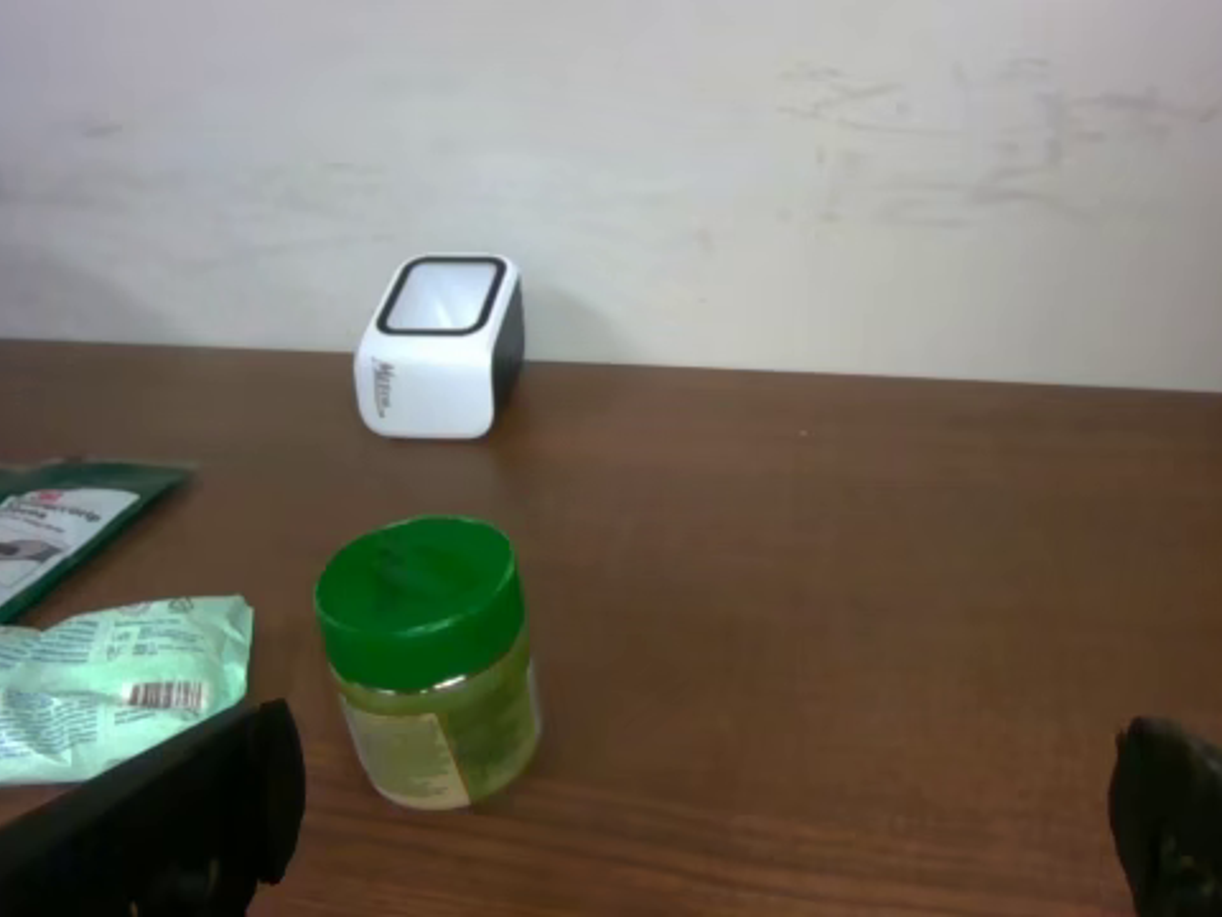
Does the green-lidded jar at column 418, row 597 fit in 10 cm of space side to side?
Yes.
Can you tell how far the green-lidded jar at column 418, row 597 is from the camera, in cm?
About 26.0 cm.
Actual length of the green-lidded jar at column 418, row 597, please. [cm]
About 10.0 cm.
